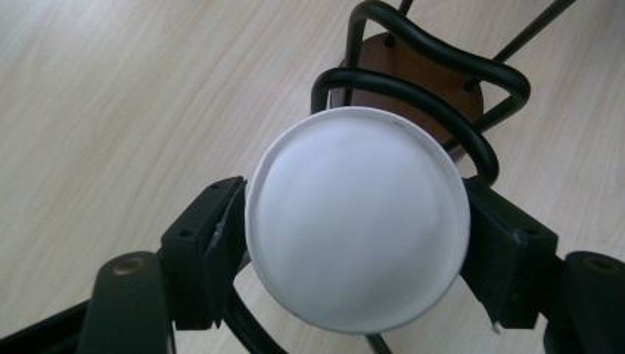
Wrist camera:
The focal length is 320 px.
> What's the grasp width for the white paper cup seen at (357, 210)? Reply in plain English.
Best guess: 5.5 cm.
